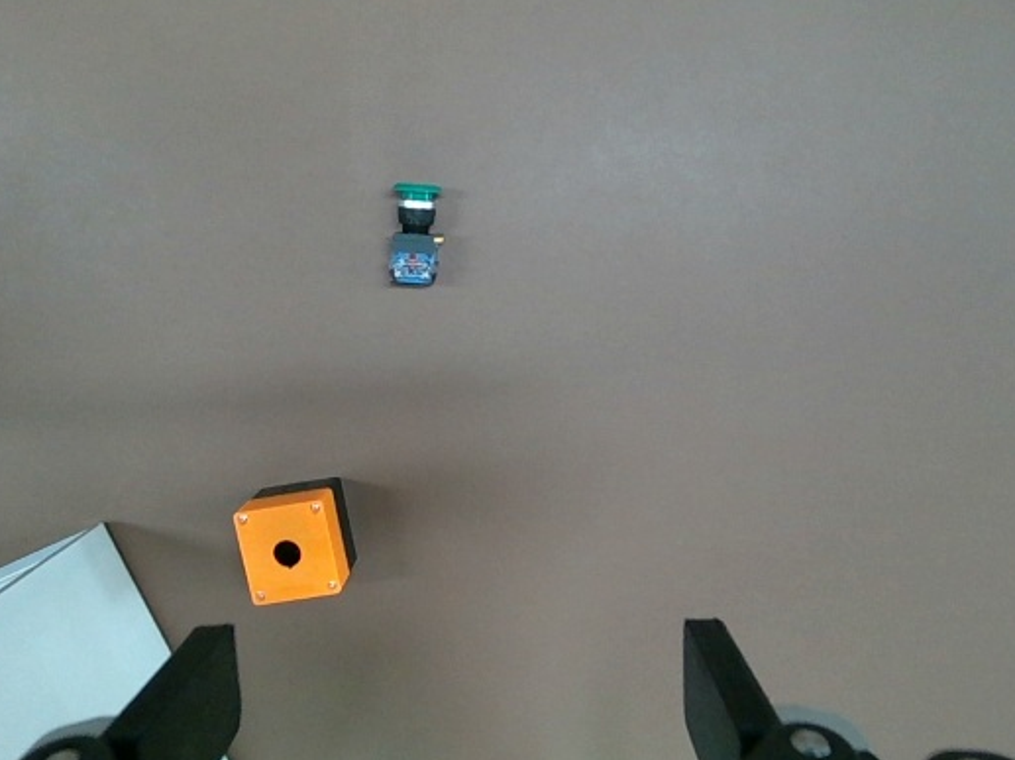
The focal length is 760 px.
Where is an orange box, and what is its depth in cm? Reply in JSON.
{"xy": [295, 537], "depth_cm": 59.0}
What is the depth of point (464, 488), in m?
0.65
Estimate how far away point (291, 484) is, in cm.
64.6
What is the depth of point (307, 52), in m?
0.59
